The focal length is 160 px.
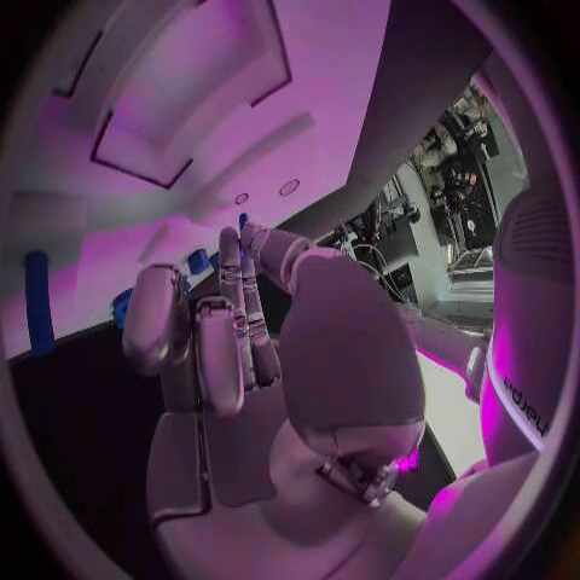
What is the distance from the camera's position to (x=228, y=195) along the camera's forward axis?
0.117 m

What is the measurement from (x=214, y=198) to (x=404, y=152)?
0.294 meters

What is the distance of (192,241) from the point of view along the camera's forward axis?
0.480ft

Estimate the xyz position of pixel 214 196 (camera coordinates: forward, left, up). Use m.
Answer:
(0.109, 0.055, 0.056)

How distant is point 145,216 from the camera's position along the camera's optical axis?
81 mm

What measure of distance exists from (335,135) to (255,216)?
109 mm

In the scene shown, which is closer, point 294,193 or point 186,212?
point 186,212

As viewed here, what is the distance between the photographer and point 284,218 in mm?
237

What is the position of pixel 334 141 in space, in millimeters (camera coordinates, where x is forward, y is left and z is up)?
(121, -43, 106)

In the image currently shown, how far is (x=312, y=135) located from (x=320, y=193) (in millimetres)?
123

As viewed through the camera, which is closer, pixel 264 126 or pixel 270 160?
pixel 264 126

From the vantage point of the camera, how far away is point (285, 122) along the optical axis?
0.269 feet

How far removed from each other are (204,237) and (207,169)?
3.20 inches

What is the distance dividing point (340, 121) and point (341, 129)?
0.011 meters

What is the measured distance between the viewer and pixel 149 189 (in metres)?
0.067

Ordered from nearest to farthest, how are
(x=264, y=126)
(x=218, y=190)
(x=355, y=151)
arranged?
(x=264, y=126)
(x=218, y=190)
(x=355, y=151)

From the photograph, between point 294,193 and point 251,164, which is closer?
point 251,164

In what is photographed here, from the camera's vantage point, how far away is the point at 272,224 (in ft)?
0.766

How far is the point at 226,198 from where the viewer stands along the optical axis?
0.120 m

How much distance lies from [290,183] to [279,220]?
86 millimetres

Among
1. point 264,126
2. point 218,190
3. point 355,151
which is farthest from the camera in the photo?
point 355,151

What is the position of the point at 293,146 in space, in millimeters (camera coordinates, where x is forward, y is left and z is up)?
(105, -5, 86)

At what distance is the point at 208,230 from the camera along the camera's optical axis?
14.7 cm
